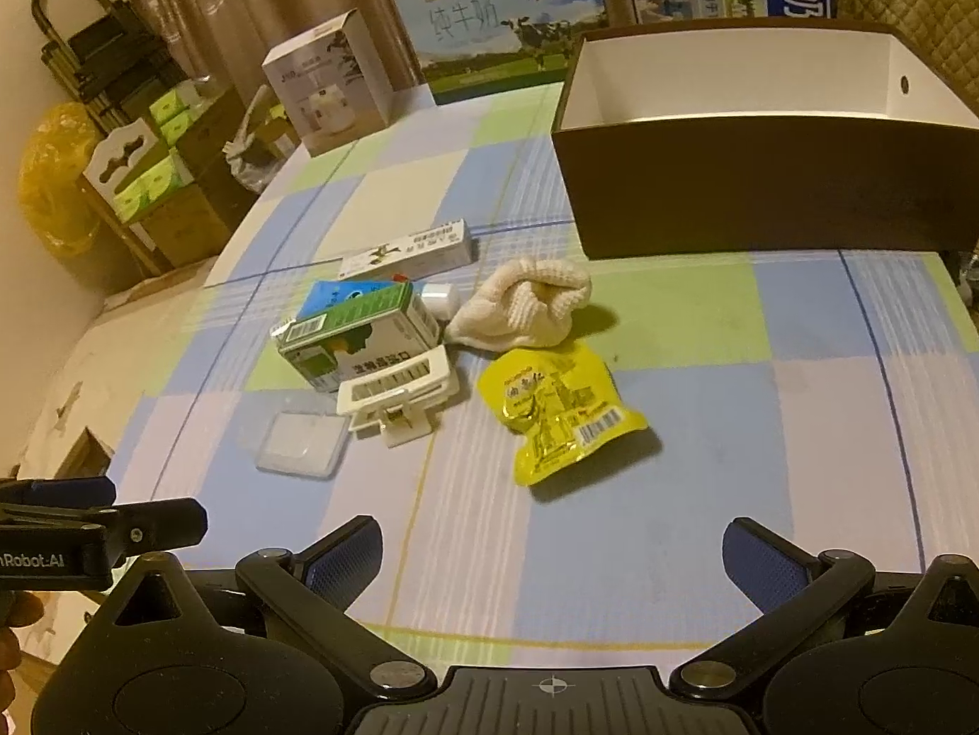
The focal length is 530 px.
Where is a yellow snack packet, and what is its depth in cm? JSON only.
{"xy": [559, 395], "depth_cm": 32.0}
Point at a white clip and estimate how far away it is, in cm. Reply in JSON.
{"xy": [394, 398], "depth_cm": 33.6}
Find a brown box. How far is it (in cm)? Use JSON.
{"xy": [712, 136], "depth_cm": 30.7}
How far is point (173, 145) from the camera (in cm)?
94.6
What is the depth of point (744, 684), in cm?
5.5
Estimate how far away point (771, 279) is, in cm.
36.3
